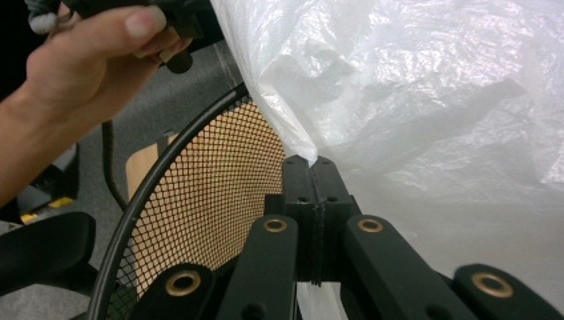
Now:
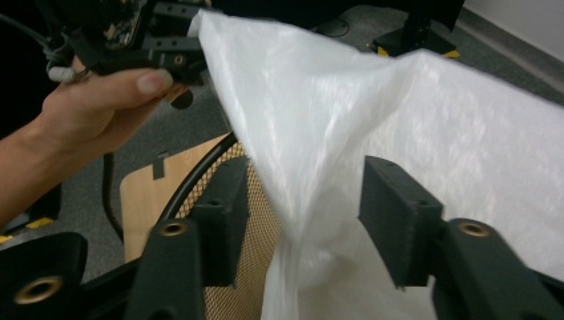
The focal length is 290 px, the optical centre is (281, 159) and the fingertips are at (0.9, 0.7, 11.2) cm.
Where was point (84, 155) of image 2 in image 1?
[80, 124]
